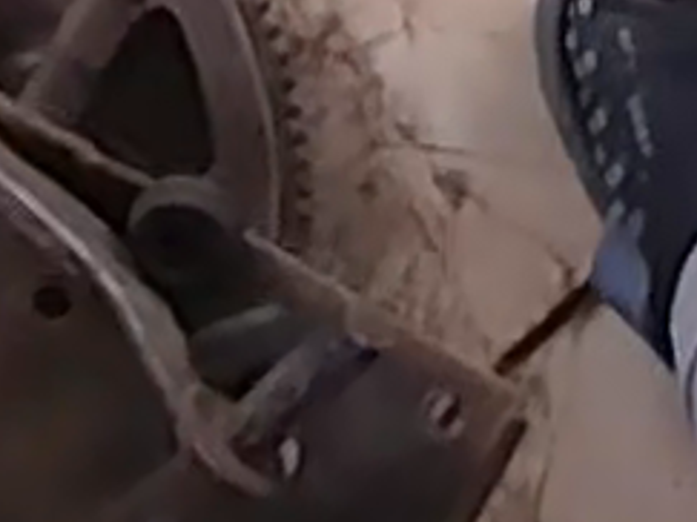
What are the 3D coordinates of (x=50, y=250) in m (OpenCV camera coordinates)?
(-0.090, -0.003, 0.646)

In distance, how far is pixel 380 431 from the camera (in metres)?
0.665

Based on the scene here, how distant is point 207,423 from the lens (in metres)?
0.631

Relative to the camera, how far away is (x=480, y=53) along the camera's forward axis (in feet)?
2.519

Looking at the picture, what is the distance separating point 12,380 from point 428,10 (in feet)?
0.685

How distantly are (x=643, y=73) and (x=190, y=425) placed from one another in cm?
20.7

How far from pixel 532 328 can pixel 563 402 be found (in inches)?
1.17

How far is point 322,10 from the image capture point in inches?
30.10

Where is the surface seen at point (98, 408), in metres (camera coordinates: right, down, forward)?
(-0.078, 0.046, 0.663)

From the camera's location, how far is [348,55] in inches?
30.18

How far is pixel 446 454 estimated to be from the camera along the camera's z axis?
0.647 metres

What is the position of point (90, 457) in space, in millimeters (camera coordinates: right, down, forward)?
(-81, 62, 669)

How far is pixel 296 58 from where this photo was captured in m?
0.763

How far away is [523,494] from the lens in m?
0.762

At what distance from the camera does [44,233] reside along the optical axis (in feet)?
2.114

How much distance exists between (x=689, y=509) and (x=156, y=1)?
0.264 m
